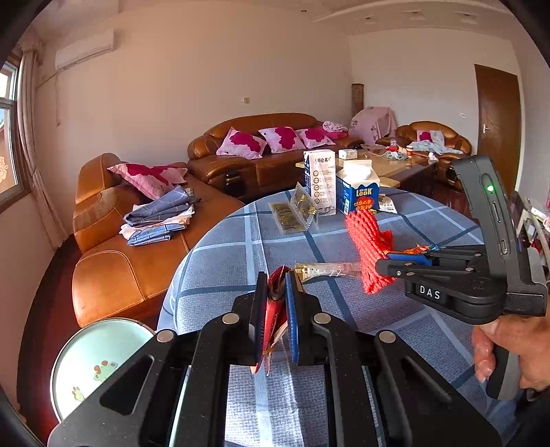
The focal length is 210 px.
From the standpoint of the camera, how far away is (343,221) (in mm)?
398

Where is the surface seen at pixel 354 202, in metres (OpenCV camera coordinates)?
(0.153, -0.045, 0.391)

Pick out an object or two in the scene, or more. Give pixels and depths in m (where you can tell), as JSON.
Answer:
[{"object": "pale green round lid", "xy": [96, 364]}, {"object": "red paper packet", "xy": [275, 309], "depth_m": 0.113}, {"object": "net", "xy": [365, 248]}]

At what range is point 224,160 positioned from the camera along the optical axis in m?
1.85

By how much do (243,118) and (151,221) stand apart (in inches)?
82.12

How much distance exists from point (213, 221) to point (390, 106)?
401.3 cm

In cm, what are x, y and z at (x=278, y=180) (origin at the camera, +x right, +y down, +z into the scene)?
(2.8, -45.0, 205.4)

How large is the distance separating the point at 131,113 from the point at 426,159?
3.18m

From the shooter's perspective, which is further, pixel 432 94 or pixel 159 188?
pixel 432 94

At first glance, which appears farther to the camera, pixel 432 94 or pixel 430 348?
pixel 432 94

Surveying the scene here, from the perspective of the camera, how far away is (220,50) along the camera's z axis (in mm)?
2019

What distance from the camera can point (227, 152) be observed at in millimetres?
2065

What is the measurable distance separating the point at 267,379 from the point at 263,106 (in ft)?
10.32

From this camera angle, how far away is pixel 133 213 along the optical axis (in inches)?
33.78

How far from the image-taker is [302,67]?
2.79m

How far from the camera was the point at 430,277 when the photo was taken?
120 millimetres

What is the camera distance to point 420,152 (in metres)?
2.12

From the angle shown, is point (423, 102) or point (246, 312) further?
point (423, 102)
